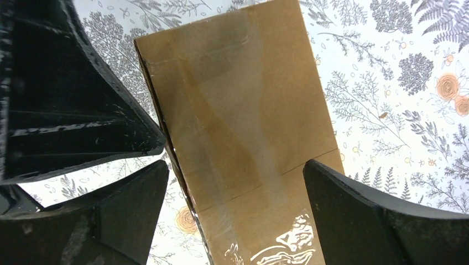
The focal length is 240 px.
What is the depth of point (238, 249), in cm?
16.6
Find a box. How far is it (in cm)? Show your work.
Position in the image: (228, 65)
Endpoints: (174, 166), (330, 122)
Span in pixels = √((330 − 174)² + (166 − 122)²) = 162 px
True span ≈ 11.2 cm
Depth = focal length × true span / span in pixels = 240 × 11.2 / 162 = 16.6 cm
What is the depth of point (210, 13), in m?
0.31
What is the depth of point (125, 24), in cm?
29.4
